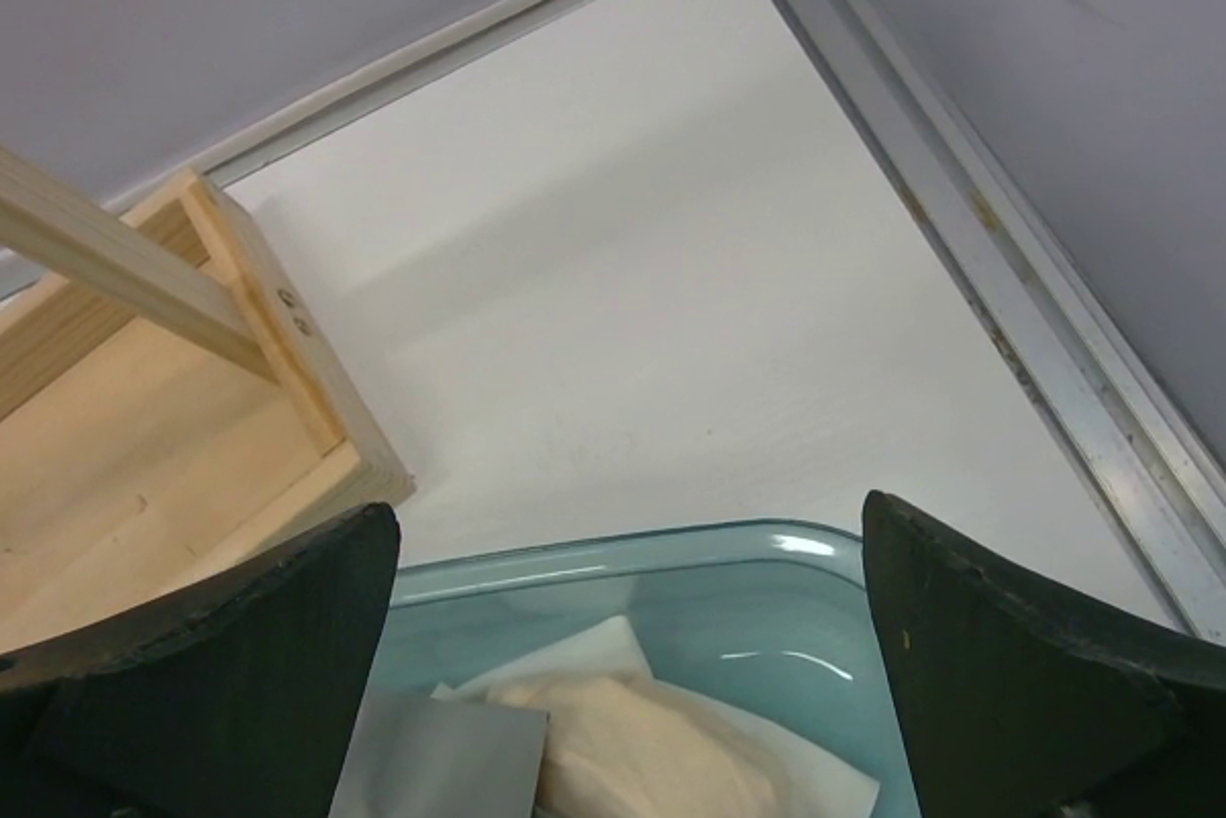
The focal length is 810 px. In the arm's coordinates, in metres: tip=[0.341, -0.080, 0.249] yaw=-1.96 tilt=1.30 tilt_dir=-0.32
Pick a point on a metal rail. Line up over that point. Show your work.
Metal rail: at (1059, 349)
Going straight down, the gripper lands at: (766, 659)
Offset right in the picture ≈ 0.145 m
Offset up in the picture ≈ 0.138 m
Picture right, in the arm's axes = (cos(yaw), sin(yaw)) = (cos(-1.96), sin(-1.96)) = (-0.379, -0.925)
Picture up, in the arm's axes = (-sin(yaw), cos(yaw)) = (0.925, -0.379)
Move = offset right × picture right + offset up × picture up = 0.145 × (-0.379, -0.925) + 0.138 × (0.925, -0.379) = (0.073, -0.186) m
Goal = tip + move = (0.341, -0.080) + (0.073, -0.186) = (0.414, -0.266) m
Distance to move = √(0.073² + (-0.186)²) = 0.200 m
Lined up before moving (within 0.02 m)? 0.200 ≥ 0.02, so no
